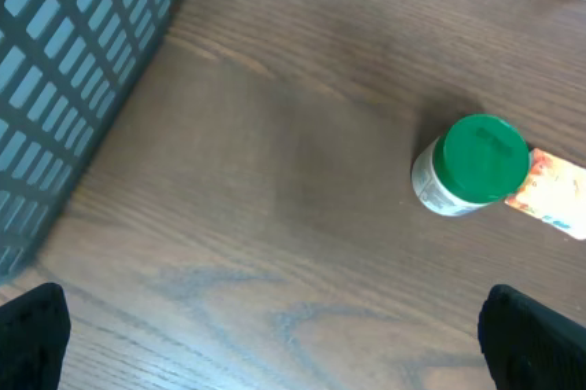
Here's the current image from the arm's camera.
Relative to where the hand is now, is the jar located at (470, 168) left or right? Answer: right
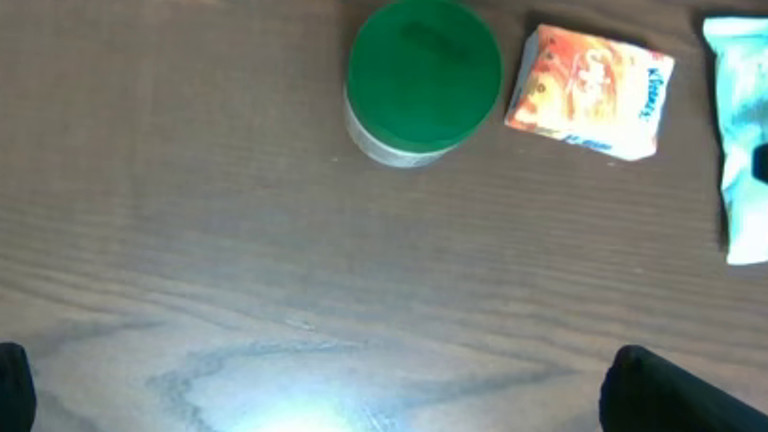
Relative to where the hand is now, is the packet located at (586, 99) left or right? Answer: right
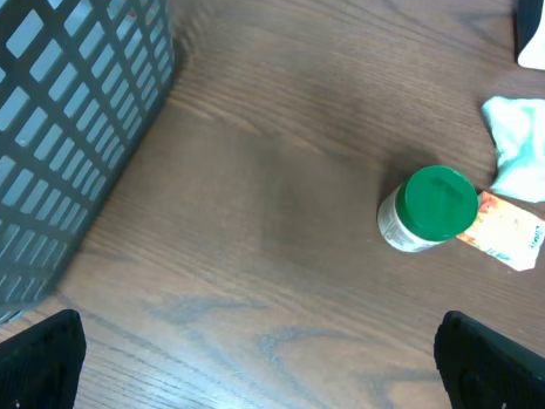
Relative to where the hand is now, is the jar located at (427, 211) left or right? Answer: right
